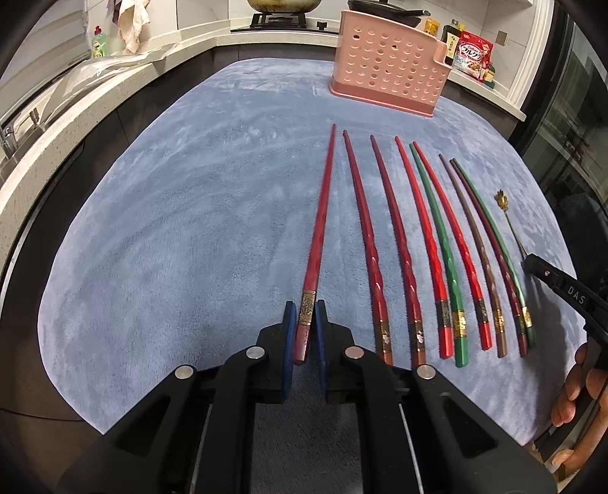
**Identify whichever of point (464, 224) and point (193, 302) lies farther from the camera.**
point (464, 224)

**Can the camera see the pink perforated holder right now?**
yes

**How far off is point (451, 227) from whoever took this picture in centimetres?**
18.0

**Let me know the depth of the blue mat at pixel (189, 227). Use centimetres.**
15.2

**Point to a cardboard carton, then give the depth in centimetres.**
cardboard carton not found

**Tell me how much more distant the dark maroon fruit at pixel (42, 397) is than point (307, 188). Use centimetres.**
can't see any dark maroon fruit

